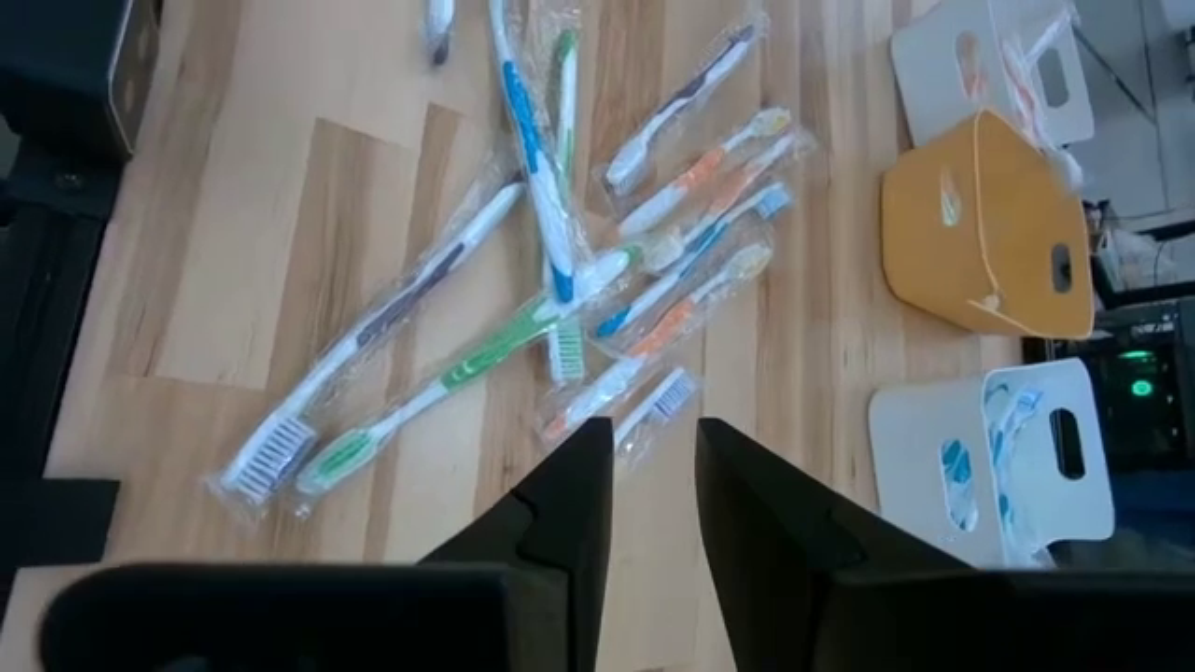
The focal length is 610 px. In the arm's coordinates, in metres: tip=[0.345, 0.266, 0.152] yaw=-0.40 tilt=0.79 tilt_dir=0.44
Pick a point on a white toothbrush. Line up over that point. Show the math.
White toothbrush: at (628, 167)
Spot straight below the gripper: (397, 451)
Gap right in the picture ≈ 0.106 m
Gap up in the picture ≈ 0.148 m
Picture right, in the arm's axes = (cos(yaw), sin(yaw)) = (cos(-0.40), sin(-0.40)) = (0.921, -0.389)
Picture up, in the arm's axes = (-sin(yaw), cos(yaw)) = (0.389, 0.921)
Move = gap right · picture right + gap up · picture up = 0.106 · (0.921, -0.389) + 0.148 · (0.389, 0.921) = (0.155, 0.095) m
Target = tip + move = (0.345, 0.266) + (0.155, 0.095) = (0.500, 0.361) m
Length of the move = √(0.155² + 0.095²) = 0.182 m
Lined up already (within 0.02 m)? 0.182 ≥ 0.02, so no
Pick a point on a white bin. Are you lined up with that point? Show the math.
White bin: at (927, 417)
Spot straight below the gripper: (397, 451)
Gap right in the picture ≈ 0.335 m
Gap up in the picture ≈ 0.027 m
Picture right, in the arm's axes = (cos(yaw), sin(yaw)) = (cos(-0.40), sin(-0.40)) = (0.921, -0.389)
Picture up, in the arm's axes = (-sin(yaw), cos(yaw)) = (0.389, 0.921)
Move = gap right · picture right + gap up · picture up = 0.335 · (0.921, -0.389) + 0.027 · (0.389, 0.921) = (0.319, -0.105) m
Target = tip + move = (0.345, 0.266) + (0.319, -0.105) = (0.664, 0.161) m
Length of the move = √(0.319² + (-0.105)²) = 0.336 m
Lined up (within 0.02 m)? 0.336 ≥ 0.02, so no
